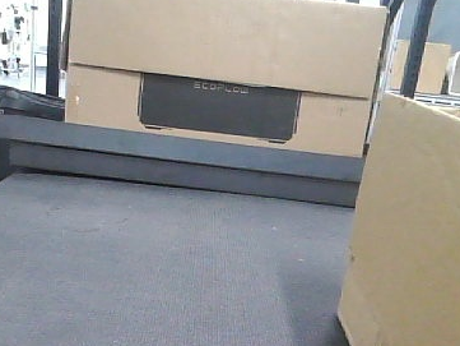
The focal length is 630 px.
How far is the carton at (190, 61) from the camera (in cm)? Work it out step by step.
Actual span ≈ 45.2 cm
Edge pixels: (69, 47), (375, 83)
Apparent span = √((375 - 69)² + (83 - 47)²) = 308 px
Distance = focal length × actual span / apparent span = 630 × 45.2 / 308 = 92.5 cm
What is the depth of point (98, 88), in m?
0.934
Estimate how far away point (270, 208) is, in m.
0.883
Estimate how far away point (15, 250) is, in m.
0.657
